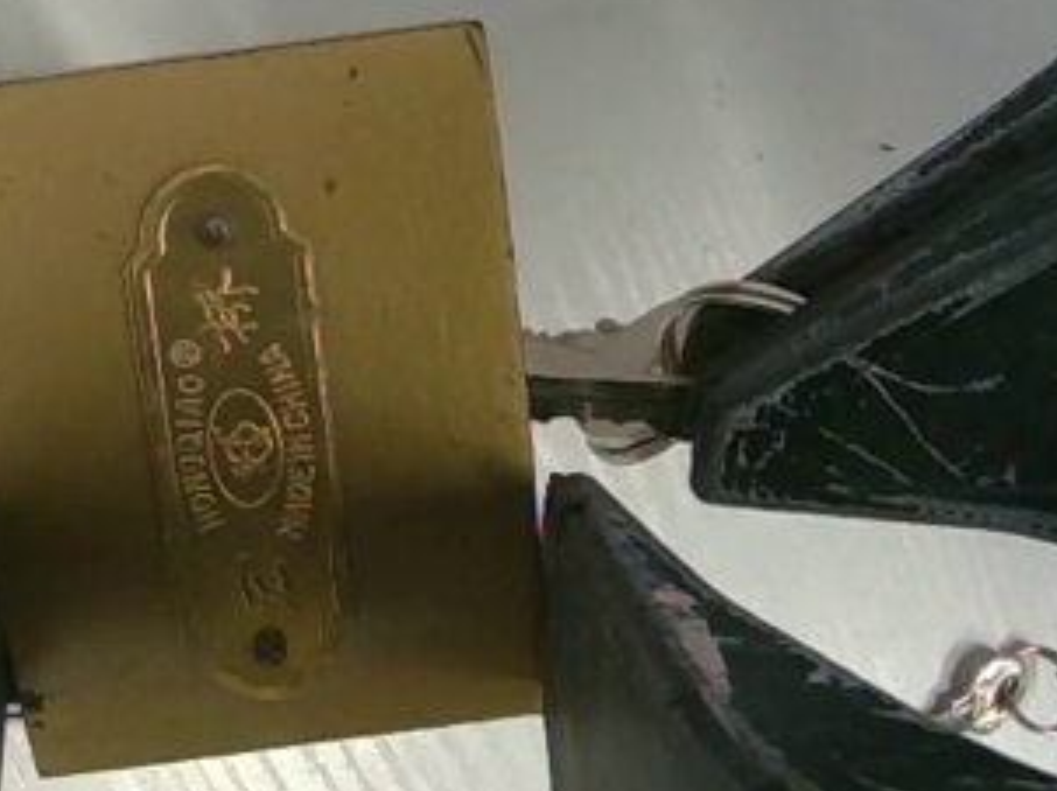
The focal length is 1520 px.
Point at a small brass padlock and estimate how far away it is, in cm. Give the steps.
Pixel: (218, 239)
Opposite edges: (197, 61), (285, 744)
Size in pixels = √((285 − 197)² + (744 − 61)²) = 689 px
True size ≈ 6.3 cm
Depth = focal length × true size ÷ size in pixels = 1520 × 6.3 ÷ 689 = 13.9 cm
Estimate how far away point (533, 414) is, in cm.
14.7
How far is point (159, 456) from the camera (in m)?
0.132
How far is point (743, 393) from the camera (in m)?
0.136
